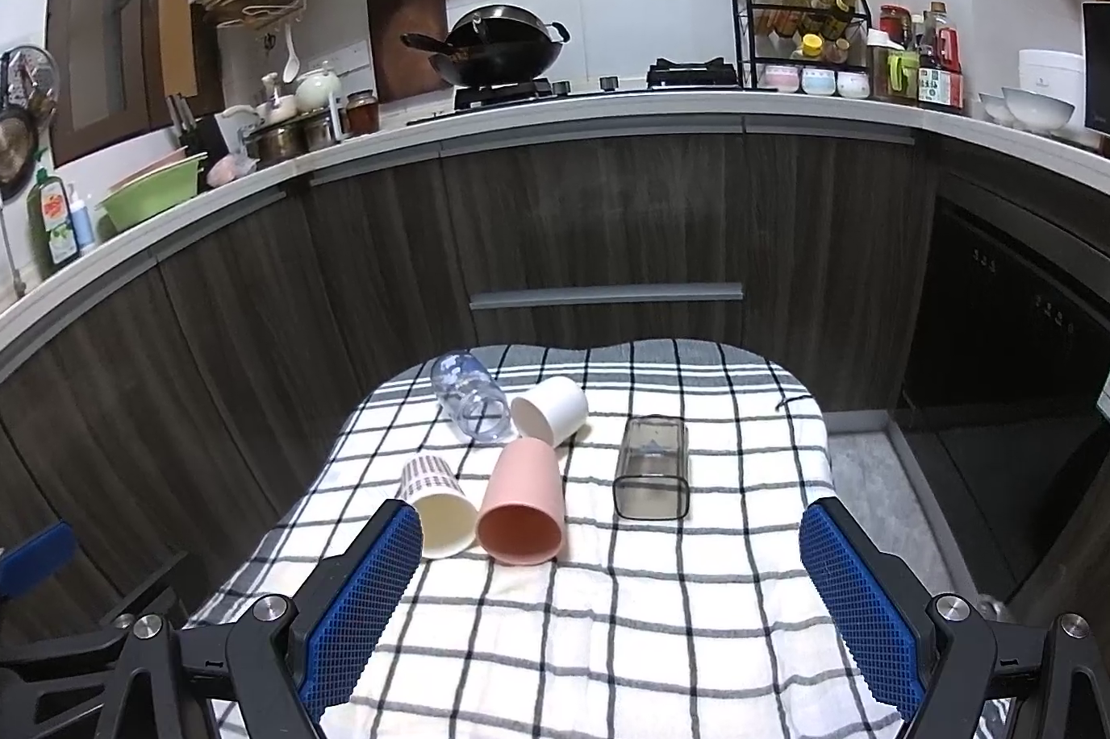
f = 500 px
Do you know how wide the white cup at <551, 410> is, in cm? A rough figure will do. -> Looks like 8cm.
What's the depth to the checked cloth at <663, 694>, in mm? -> The checked cloth at <663, 694> sits about 286mm away.
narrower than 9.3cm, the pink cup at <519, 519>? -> yep
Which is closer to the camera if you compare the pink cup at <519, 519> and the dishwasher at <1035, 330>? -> Should be the pink cup.
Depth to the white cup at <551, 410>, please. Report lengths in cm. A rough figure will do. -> Roughly 50cm.
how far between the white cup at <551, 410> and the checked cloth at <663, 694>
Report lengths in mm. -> I get 293mm.
